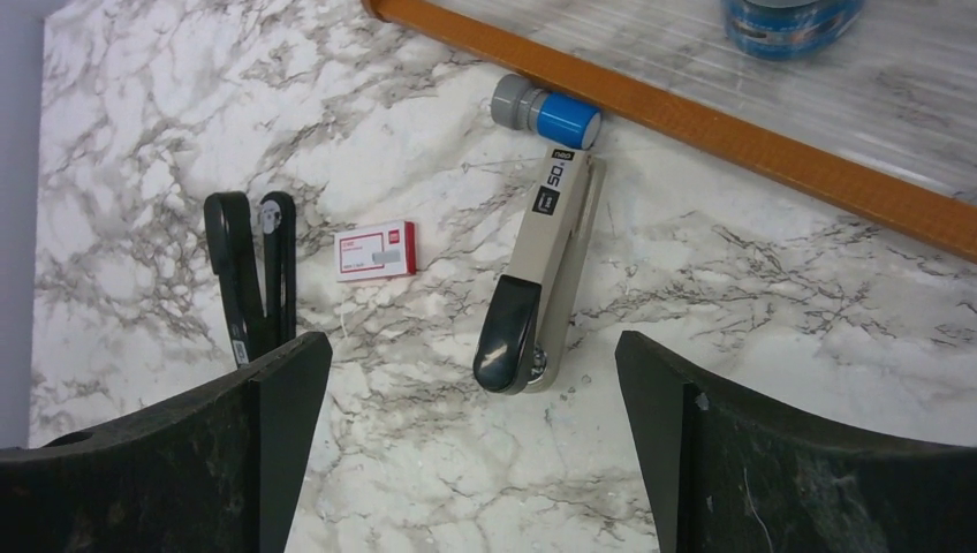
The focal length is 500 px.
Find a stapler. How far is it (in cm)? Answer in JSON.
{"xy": [530, 305], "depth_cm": 26.9}
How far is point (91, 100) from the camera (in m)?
0.59
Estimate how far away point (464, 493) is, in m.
0.34
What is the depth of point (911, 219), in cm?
22.0
